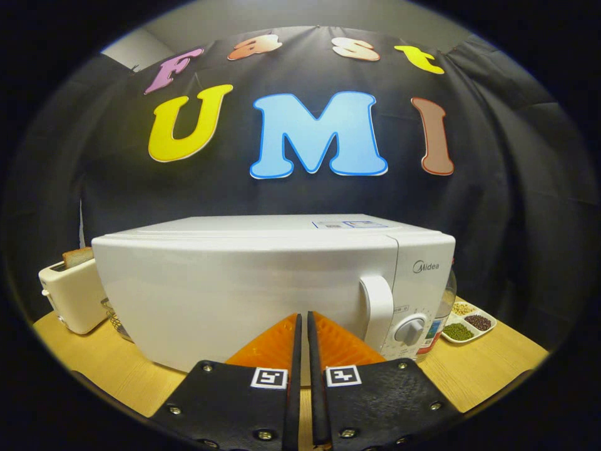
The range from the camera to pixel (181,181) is 50.4 centimetres.
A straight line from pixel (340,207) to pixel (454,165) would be 41.7 centimetres long.
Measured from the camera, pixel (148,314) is 14.9 centimetres away.
